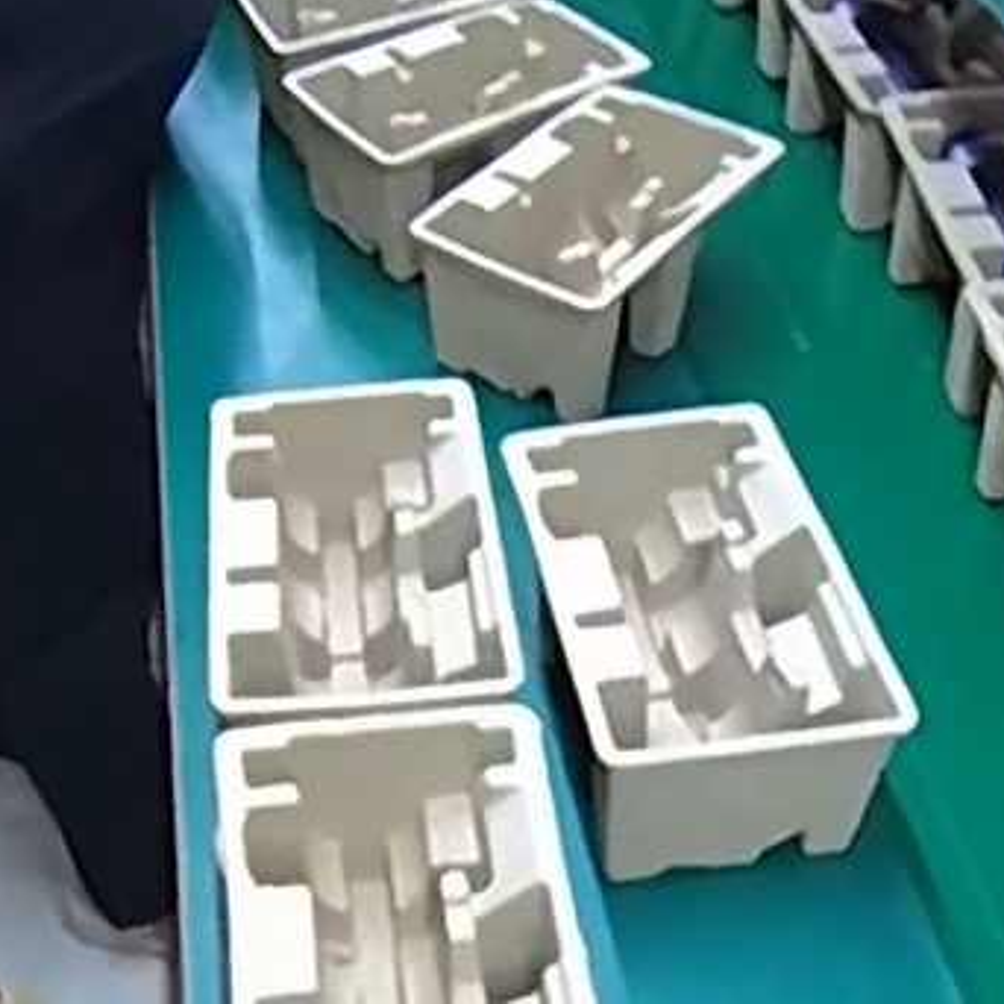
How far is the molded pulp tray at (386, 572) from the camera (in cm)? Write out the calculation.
Edge pixels: (366, 385), (366, 711)
Actual size ≈ 16.9 cm
Size in pixels = 711 - 385 = 326 px
Focal length ≈ 1660 px
Depth = focal length × actual size / size in pixels = 1660 × 16.9 / 326 = 86.1 cm
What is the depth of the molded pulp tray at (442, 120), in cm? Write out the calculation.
Edge pixels: (313, 207), (548, 0)
Actual size ≈ 22.6 cm
Size in pixels = √((548 - 313)² + (207 - 0)²) = 313 px
Depth = focal length × actual size / size in pixels = 1660 × 22.6 / 313 = 119.9 cm
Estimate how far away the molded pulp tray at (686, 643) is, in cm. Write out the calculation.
Edge pixels: (649, 413), (758, 858)
Actual size ≈ 23.0 cm
Size in pixels = √((758 - 649)² + (858 - 413)²) = 458 px
Depth = focal length × actual size / size in pixels = 1660 × 23.0 / 458 = 83.4 cm
